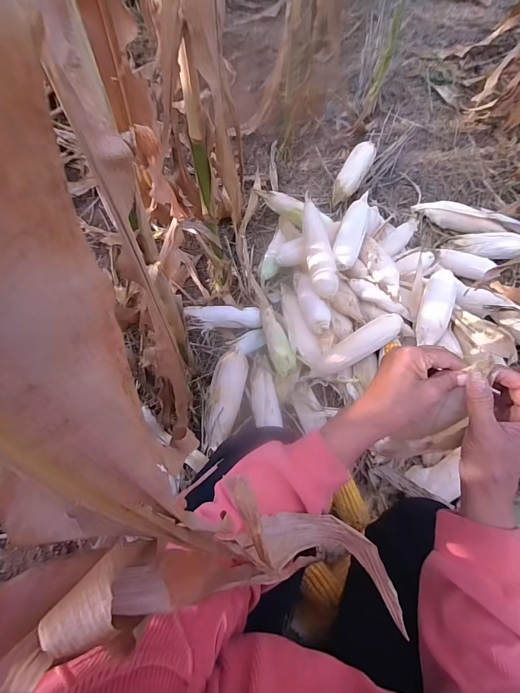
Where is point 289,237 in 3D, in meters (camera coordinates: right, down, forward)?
(0.079, -0.289, 0.911)

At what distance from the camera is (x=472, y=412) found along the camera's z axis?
33.6cm

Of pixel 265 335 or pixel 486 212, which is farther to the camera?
pixel 486 212

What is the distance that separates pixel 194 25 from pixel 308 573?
0.790m

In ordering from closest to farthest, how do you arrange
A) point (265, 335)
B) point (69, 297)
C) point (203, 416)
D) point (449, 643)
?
1. point (69, 297)
2. point (449, 643)
3. point (203, 416)
4. point (265, 335)

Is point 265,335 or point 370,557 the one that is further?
point 265,335

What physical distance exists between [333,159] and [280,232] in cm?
37.8

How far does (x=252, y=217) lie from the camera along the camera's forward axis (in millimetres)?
1013

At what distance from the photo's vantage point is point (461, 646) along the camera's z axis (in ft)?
1.026

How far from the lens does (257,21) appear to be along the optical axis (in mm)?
1347

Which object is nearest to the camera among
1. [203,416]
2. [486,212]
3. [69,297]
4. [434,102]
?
[69,297]

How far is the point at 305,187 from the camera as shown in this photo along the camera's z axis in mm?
1047

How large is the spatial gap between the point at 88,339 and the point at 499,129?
148.0cm

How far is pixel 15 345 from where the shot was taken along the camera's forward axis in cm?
7.3

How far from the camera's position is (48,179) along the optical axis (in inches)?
2.74

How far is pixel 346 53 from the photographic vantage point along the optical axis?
129.4cm

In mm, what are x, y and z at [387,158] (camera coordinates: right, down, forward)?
(395, -584, 1064)

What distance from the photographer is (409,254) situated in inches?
33.18

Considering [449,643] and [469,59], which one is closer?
[449,643]

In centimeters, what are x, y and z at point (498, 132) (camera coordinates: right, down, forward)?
(77.3, -69.3, 111.1)

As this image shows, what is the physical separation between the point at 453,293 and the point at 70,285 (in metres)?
0.830

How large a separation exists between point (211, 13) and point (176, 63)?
0.085 m

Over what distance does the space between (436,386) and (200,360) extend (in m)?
0.599
